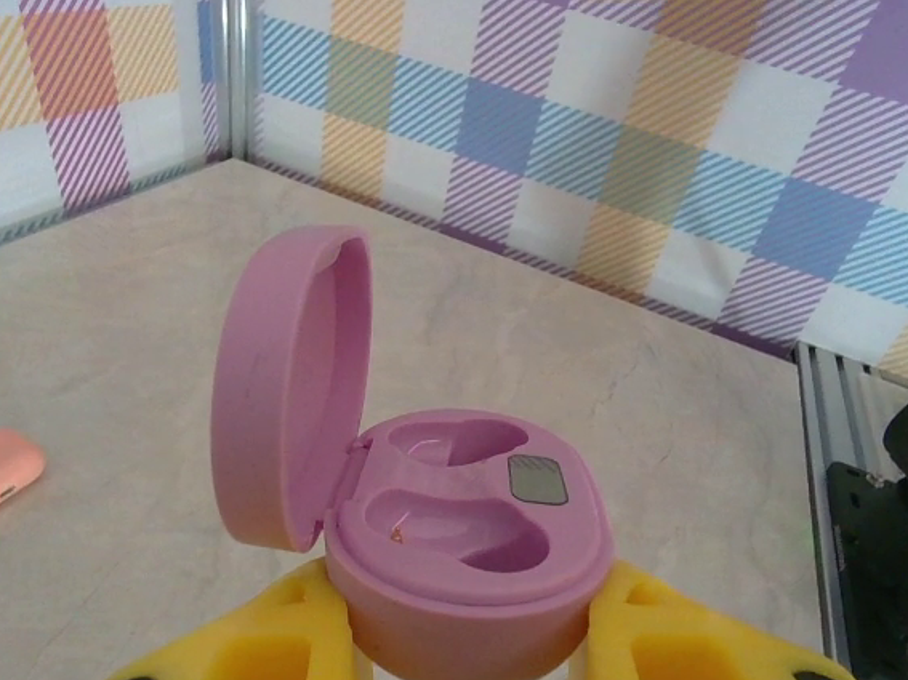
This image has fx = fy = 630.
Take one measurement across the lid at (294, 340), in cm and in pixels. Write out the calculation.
True size: about 4.1 cm
Edge pixels: (271, 546), (307, 228)
Size in pixels = sqrt((307 - 271)^2 + (546 - 228)^2) = 320 px
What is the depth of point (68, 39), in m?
0.571
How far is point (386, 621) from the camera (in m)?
0.072
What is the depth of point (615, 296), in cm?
75.5
